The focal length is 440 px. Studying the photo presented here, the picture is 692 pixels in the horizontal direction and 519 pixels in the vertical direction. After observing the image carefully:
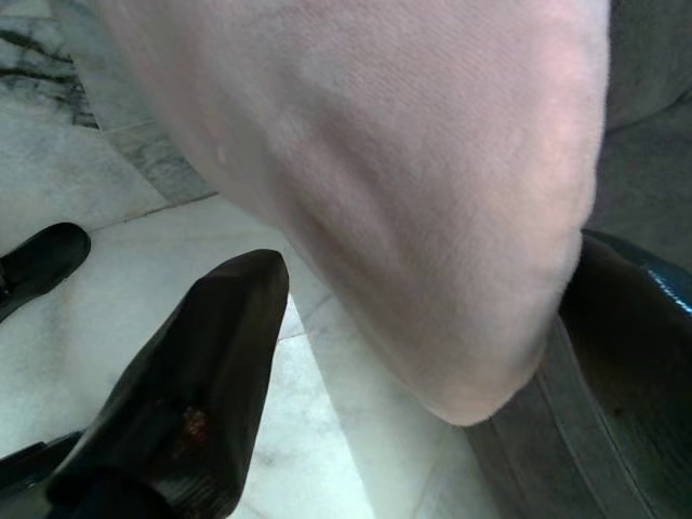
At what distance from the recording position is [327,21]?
0.069 meters

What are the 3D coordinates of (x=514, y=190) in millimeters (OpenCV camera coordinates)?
(26, -9, 66)

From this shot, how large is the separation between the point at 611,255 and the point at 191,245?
637 millimetres

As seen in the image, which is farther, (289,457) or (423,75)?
(289,457)

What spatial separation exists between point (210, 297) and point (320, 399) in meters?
0.627

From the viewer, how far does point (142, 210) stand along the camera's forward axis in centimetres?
63.7

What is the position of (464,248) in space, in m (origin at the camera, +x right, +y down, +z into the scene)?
(0.019, -0.001, 0.069)

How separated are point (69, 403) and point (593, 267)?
671mm

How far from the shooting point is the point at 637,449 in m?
0.068

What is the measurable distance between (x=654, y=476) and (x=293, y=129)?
0.080 metres

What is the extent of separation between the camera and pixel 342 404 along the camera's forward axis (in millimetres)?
672

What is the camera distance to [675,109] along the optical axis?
0.367 m

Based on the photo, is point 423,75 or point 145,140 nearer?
point 423,75

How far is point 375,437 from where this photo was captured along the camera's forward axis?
2.225 ft

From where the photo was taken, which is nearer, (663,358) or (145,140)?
(663,358)

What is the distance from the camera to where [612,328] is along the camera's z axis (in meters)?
0.073

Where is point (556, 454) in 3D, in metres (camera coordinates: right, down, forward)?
(0.203, 0.196, 0.419)

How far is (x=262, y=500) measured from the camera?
0.614 m

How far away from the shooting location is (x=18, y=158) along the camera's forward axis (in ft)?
1.971

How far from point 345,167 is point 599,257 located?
0.166ft
